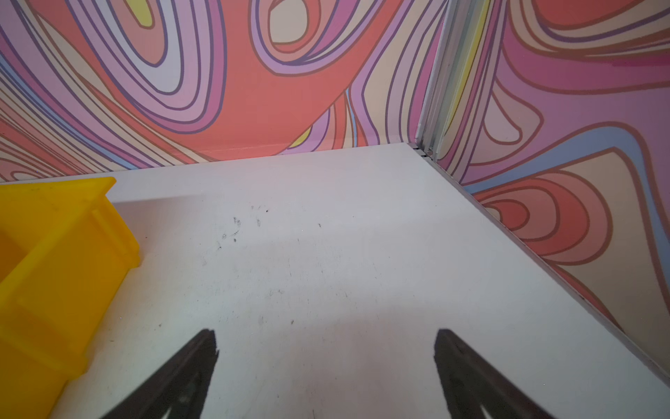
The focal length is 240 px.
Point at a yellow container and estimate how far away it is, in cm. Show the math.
Pixel: (68, 243)
Opposite edges: (69, 181), (69, 379)
Apparent size = 379 - 181 = 198 px
Real size ≈ 14.6 cm
Distance = focal length * real size / apparent size = 240 * 14.6 / 198 = 17.7 cm
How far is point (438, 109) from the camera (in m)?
0.432
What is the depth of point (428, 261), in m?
0.240
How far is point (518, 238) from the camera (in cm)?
32.5
